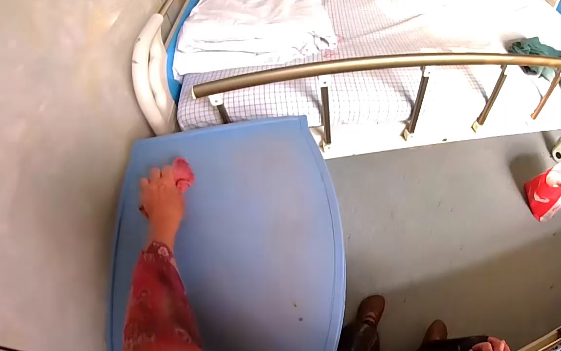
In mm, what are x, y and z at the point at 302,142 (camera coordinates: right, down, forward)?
(41, -62, 562)

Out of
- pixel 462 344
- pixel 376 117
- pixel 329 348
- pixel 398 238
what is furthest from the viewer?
pixel 398 238

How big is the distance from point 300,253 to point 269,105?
0.45 m

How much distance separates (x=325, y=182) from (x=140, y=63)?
0.56 metres

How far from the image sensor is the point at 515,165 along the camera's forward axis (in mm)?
1107

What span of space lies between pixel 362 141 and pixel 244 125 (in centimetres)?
40.7

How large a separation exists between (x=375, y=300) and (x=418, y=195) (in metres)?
0.49

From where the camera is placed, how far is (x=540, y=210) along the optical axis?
0.94 meters

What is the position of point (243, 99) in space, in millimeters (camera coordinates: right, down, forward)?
(-103, -199, 776)

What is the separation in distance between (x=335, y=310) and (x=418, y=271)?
767mm

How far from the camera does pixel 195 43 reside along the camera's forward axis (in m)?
0.82

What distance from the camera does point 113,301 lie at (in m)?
0.45

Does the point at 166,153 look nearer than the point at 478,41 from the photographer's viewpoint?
Yes

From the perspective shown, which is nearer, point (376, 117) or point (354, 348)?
point (354, 348)

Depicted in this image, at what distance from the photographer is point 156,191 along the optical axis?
19.47 inches

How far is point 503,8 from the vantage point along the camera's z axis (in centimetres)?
94.9

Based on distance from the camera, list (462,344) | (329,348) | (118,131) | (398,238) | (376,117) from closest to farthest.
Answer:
(329,348) < (462,344) < (118,131) < (376,117) < (398,238)

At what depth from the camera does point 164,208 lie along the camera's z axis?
1.552 ft

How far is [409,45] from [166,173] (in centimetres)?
87.7

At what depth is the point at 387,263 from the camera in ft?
3.49

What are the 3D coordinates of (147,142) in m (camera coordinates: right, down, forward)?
(-0.304, -0.074, 0.628)

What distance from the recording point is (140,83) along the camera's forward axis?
68.7 cm
